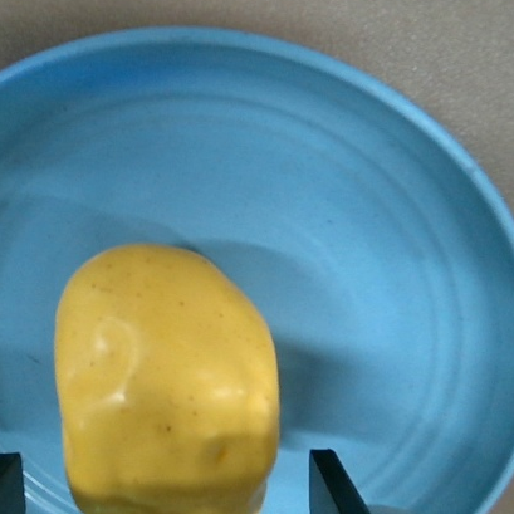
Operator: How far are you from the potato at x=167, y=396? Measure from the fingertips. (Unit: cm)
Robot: roughly 5.6 cm
